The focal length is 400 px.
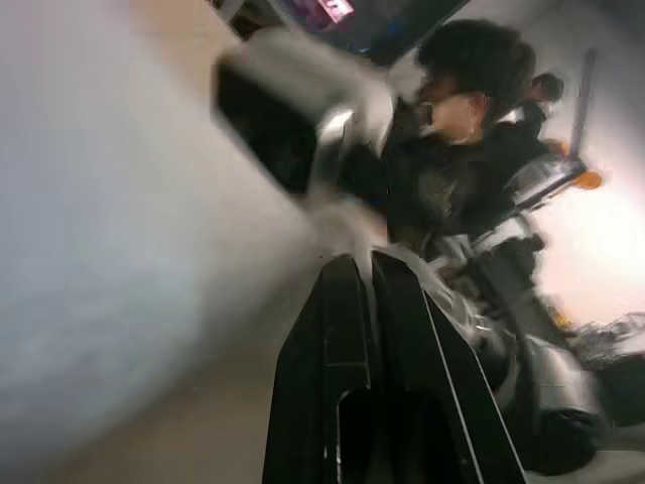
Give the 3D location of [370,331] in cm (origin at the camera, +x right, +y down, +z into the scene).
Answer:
(0.8, 1.6, 7.0)

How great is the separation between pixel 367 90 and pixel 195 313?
0.503 ft

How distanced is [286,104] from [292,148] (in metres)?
0.011

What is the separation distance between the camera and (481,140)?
2.943 ft

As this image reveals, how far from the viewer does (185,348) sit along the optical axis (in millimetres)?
190

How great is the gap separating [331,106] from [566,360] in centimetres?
26.3

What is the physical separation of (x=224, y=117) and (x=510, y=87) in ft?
3.090

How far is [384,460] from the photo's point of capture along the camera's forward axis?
6.2 centimetres

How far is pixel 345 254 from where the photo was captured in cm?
9.6

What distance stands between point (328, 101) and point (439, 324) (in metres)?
0.057

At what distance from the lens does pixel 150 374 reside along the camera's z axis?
0.168 m

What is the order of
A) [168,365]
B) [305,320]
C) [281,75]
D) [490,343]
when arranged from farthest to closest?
[490,343], [168,365], [281,75], [305,320]

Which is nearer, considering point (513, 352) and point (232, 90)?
point (232, 90)

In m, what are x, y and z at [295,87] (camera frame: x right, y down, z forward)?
(-0.007, -0.037, 0.095)

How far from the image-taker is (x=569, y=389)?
254 millimetres

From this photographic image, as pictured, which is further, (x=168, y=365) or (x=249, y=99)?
(x=168, y=365)

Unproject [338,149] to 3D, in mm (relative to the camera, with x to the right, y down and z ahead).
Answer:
(4, -23, 101)

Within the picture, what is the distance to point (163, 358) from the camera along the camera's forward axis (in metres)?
0.177

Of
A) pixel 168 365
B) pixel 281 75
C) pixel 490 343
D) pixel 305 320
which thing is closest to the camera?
pixel 305 320

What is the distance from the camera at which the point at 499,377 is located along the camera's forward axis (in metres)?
0.253

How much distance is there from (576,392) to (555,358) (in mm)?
23

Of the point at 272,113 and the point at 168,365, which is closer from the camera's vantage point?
the point at 272,113

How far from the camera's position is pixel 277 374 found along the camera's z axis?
63 mm
